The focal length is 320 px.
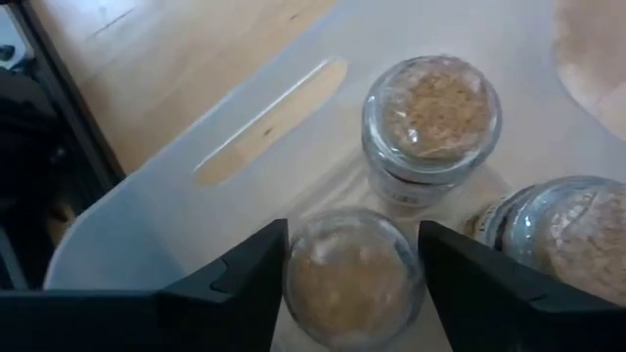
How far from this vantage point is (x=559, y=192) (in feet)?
0.257

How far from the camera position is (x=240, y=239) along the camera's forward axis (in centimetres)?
16.0

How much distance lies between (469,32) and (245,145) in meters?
0.124

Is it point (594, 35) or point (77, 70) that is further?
point (77, 70)

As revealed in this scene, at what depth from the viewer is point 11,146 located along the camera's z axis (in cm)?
14.2

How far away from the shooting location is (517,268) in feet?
0.228

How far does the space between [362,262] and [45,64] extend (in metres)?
0.204

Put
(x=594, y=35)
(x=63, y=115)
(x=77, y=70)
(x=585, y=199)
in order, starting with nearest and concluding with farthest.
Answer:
1. (x=585, y=199)
2. (x=594, y=35)
3. (x=63, y=115)
4. (x=77, y=70)

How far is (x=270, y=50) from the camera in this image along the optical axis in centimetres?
17.3

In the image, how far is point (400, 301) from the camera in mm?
85

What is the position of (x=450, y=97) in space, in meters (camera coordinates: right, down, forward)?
(0.034, -0.021, 0.080)

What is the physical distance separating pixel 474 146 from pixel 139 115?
17.8 cm

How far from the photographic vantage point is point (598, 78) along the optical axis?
0.455 ft

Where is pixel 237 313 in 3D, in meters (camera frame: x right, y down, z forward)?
(-0.015, 0.026, 0.062)

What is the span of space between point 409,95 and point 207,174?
4.75 inches

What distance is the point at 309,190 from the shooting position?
0.156 m

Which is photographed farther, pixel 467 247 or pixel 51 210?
pixel 51 210
